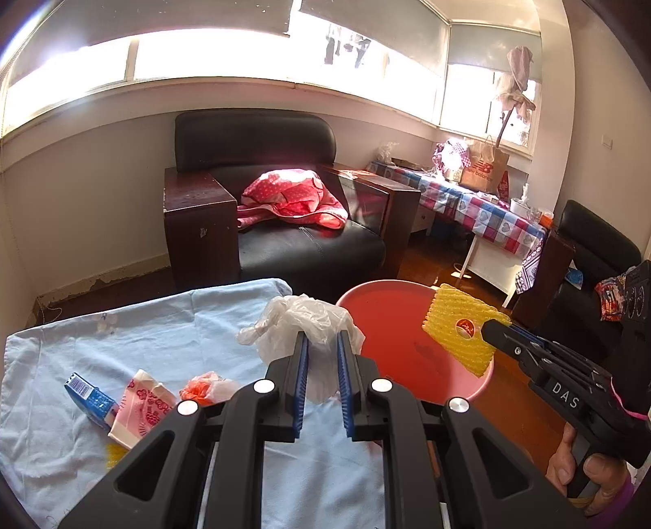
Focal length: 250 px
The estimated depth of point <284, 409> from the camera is 6.8cm.
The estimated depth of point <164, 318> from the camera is 29.8cm.
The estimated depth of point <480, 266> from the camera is 133.9cm.
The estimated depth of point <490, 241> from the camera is 118.5cm.
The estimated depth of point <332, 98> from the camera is 118.8cm.
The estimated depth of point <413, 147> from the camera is 185.8cm.
